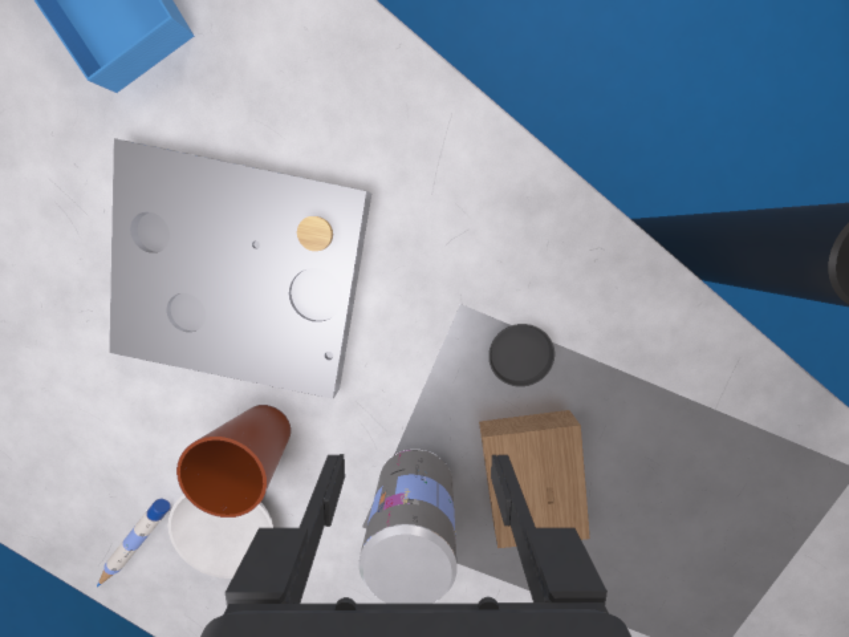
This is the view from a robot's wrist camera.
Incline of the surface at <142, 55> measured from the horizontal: 90 degrees
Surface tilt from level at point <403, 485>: 90 degrees
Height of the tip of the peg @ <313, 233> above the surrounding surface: 7 millimetres
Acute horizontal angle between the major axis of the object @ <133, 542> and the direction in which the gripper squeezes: 50 degrees
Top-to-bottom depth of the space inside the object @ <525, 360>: 7 millimetres
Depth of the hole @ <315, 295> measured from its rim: 6 millimetres
